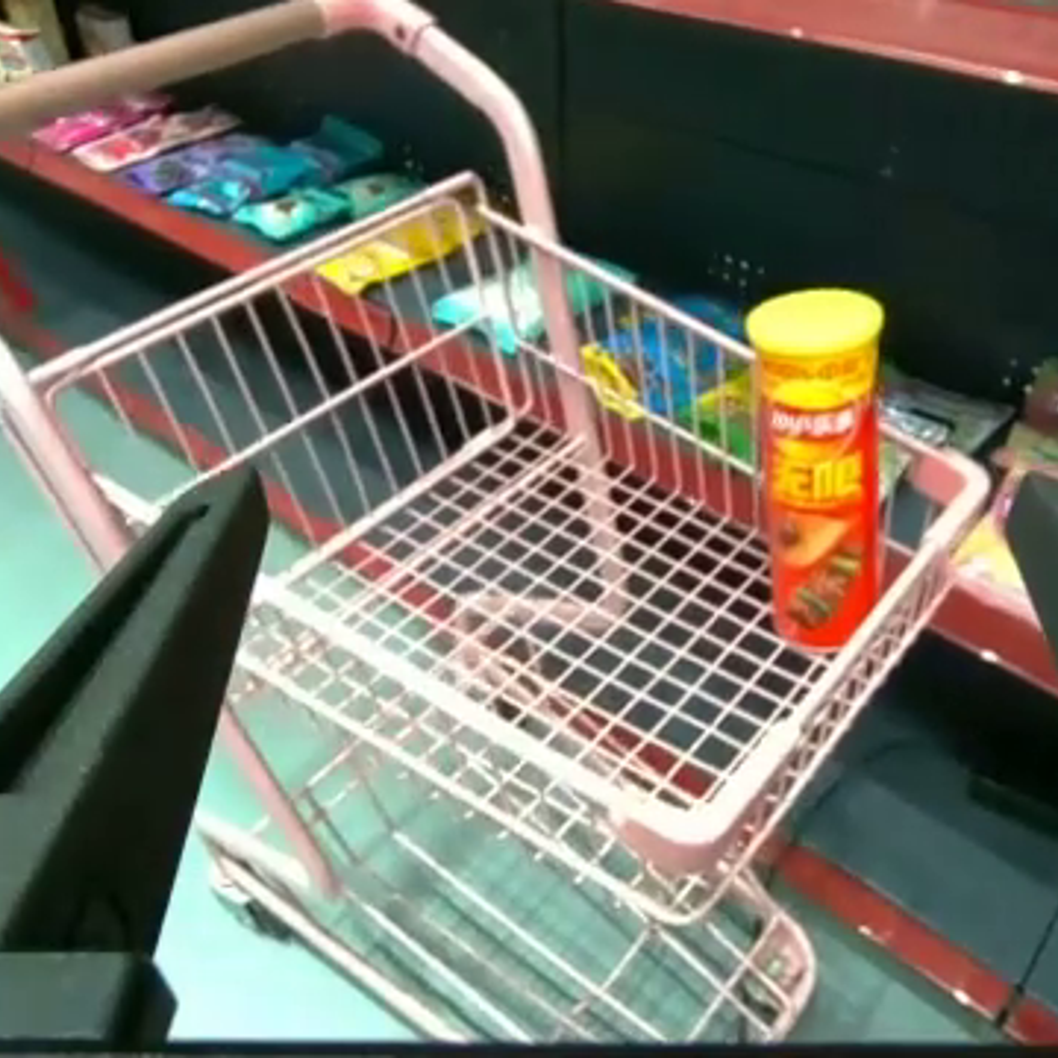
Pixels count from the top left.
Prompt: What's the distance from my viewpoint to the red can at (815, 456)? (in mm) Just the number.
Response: 515

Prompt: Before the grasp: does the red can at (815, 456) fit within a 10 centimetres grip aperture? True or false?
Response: True

